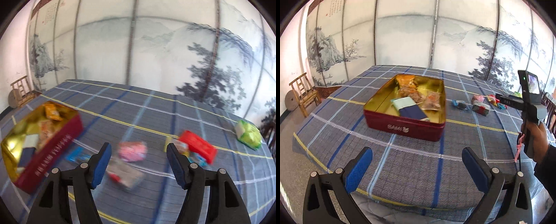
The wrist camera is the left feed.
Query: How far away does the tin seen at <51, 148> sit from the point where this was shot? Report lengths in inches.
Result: Approximately 5.8in.
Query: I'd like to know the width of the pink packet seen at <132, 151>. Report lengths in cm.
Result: About 5.3cm, judging by the image.
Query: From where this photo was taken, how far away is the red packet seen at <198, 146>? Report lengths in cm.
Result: That's 21.8cm.
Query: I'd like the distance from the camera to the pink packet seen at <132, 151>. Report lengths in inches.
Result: It's 7.0in away.
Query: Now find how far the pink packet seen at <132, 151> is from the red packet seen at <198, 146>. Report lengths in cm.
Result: Approximately 15.8cm.
